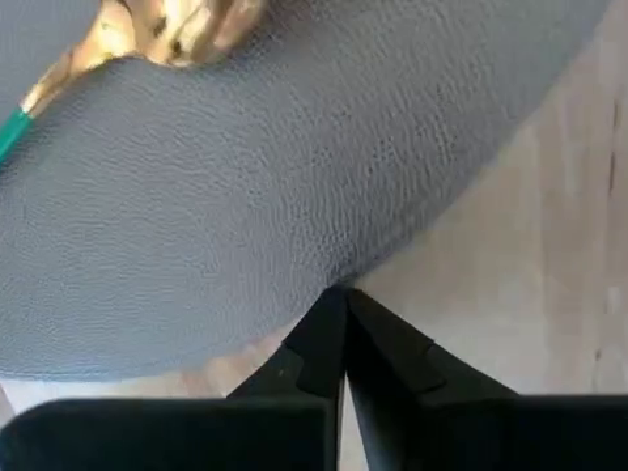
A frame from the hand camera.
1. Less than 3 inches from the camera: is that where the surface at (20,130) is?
No
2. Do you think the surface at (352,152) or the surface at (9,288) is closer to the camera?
The surface at (352,152)
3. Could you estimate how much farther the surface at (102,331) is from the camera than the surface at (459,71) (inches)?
1.6 inches
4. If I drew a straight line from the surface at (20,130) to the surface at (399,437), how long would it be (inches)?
4.6 inches
